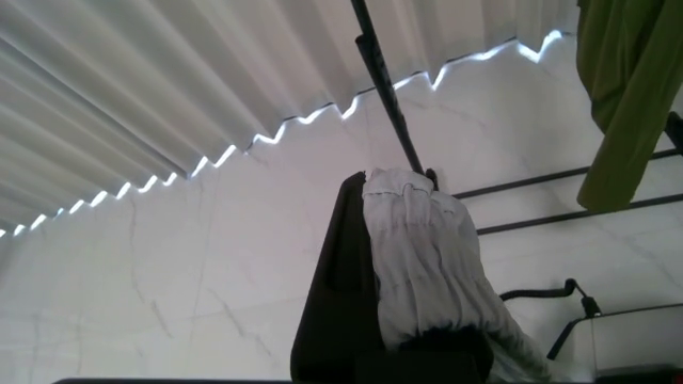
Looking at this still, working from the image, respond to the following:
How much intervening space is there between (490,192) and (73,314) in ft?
6.267

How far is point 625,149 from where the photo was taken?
1.759 feet

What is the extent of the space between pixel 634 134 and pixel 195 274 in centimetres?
146.9

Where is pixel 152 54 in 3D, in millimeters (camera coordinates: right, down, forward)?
(-679, -513, 1250)

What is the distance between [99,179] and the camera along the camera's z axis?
5.996ft

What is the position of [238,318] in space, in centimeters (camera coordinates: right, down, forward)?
(-36.8, 45.6, 127.5)

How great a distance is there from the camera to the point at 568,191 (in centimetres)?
103.9

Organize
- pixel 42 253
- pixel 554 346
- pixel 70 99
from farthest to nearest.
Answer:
pixel 42 253, pixel 70 99, pixel 554 346

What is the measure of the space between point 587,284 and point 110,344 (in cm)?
175.4

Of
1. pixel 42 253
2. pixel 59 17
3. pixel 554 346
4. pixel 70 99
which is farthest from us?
pixel 42 253

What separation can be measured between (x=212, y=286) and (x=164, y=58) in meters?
0.896

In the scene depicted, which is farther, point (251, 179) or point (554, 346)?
point (251, 179)

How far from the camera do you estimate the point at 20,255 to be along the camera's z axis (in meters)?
2.019

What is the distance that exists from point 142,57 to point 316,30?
0.642 metres

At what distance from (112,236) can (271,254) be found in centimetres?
100.3

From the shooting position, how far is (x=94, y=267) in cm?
171.9

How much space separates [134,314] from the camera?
4.842ft

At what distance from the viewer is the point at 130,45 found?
3.949ft

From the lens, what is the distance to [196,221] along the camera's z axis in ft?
5.246

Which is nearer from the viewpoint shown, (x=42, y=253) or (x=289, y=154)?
(x=289, y=154)

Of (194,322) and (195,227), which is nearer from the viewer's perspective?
(194,322)

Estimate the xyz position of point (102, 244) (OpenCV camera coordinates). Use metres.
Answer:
(-1.219, 0.257, 1.778)

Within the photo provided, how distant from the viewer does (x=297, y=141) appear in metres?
1.599
